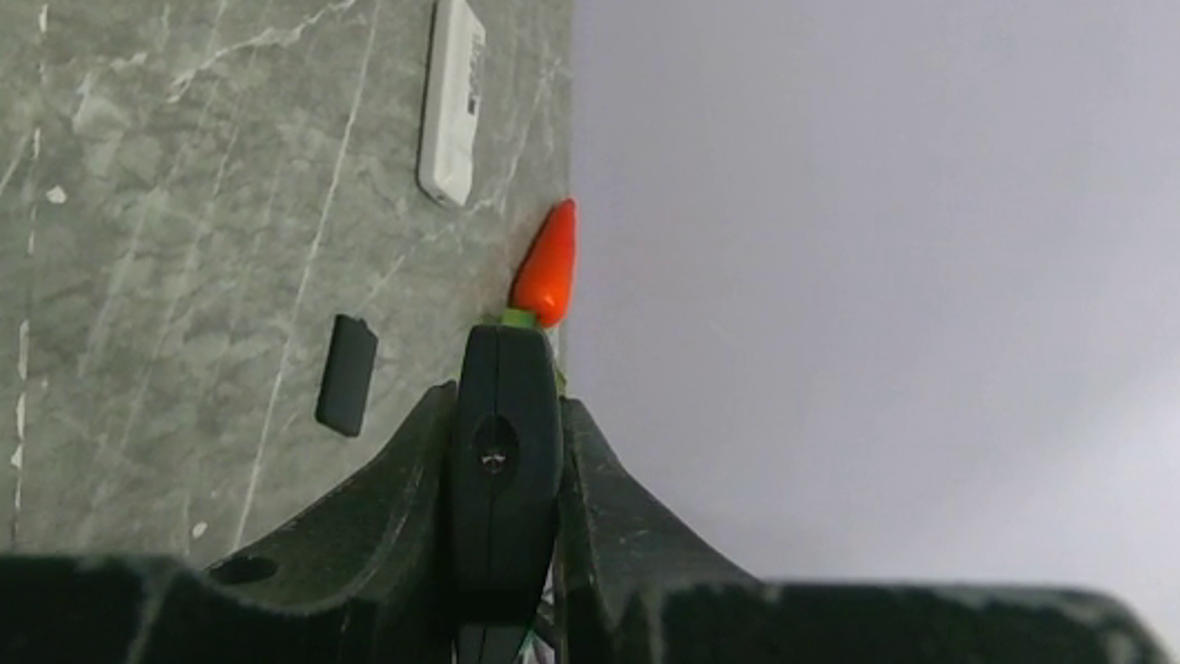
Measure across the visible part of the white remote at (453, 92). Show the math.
Physical size ≈ 13.4 cm
Edge pixels: (442, 202), (464, 0)
Size in pixels = √((464 − 442)² + (202 − 0)²) = 203 px
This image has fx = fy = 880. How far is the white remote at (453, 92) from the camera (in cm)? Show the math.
Distance from the camera = focal length × physical size / size in pixels = 880 × 13.4 / 203 = 58.1 cm
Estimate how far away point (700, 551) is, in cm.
8.4
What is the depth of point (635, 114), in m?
0.870
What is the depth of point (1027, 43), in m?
0.768
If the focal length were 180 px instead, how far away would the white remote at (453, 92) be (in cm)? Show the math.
Distance from the camera = focal length × physical size / size in pixels = 180 × 13.4 / 203 = 11.9 cm
